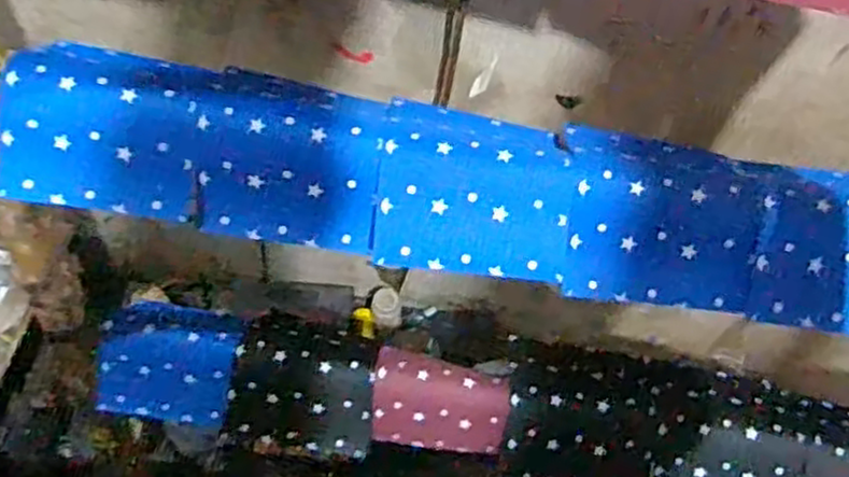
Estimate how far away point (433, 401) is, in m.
0.79
